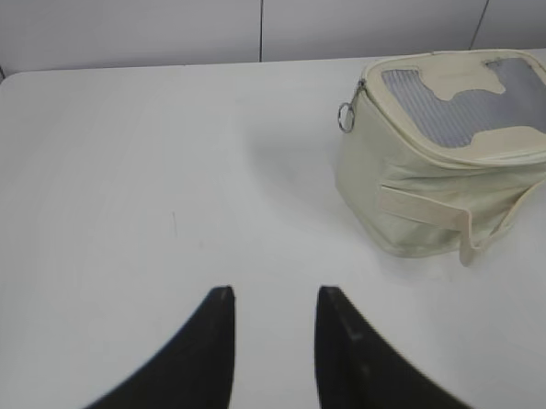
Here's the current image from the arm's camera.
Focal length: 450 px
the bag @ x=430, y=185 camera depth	375 millimetres.
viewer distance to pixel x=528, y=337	387 millimetres.
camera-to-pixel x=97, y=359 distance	362 millimetres.
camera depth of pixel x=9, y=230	449 millimetres.
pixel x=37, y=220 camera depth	458 millimetres.
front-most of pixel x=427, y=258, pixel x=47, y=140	Pixel x=427, y=258.
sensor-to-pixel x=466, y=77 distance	412 millimetres.
